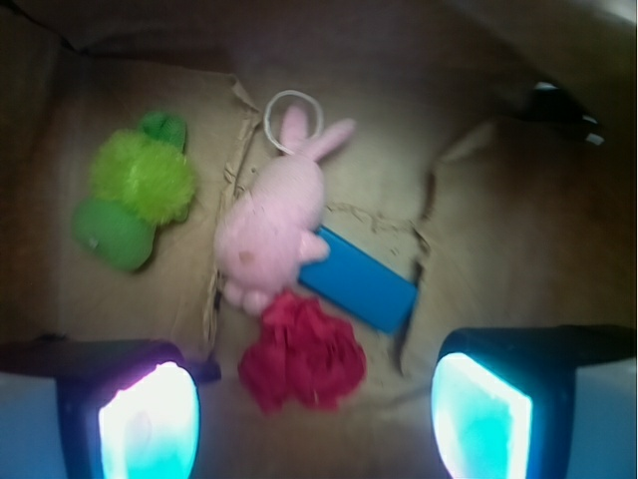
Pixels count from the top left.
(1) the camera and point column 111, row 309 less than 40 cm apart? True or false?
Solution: True.
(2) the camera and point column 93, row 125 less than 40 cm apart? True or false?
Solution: True.
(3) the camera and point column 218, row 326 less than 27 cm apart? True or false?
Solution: True.
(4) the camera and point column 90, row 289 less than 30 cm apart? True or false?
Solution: True.
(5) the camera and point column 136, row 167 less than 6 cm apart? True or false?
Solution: False.
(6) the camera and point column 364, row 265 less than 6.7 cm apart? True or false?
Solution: False.
